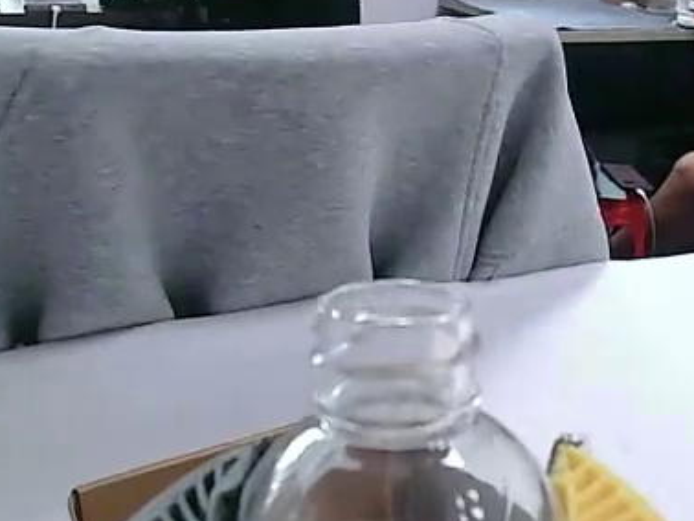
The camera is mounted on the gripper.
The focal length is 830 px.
**From the surface at (x=241, y=219), how far is the bottle @ (x=395, y=501)? Measure in mm.**
~370 mm.

**Tell me which of the bottle @ (x=395, y=501) and the surface at (x=425, y=270) sits nearer to the lens.**
The bottle @ (x=395, y=501).

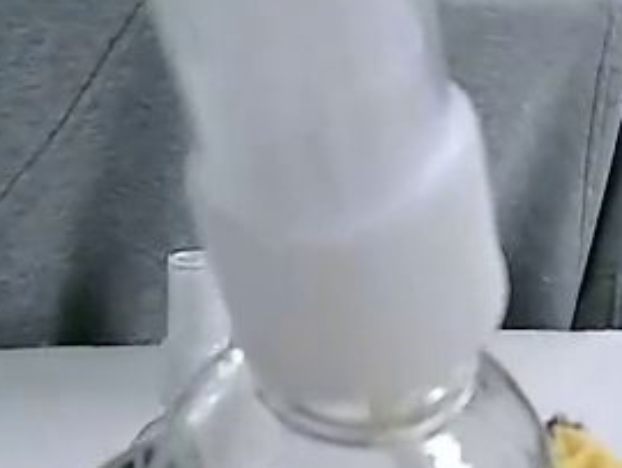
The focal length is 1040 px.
**From the surface at (x=21, y=180), how far is the surface at (x=325, y=370)? Measure in mm.**
~416 mm.

**Tell me which of the surface at (x=551, y=273) and the surface at (x=21, y=180) sits nearer to the lens.**
The surface at (x=21, y=180).

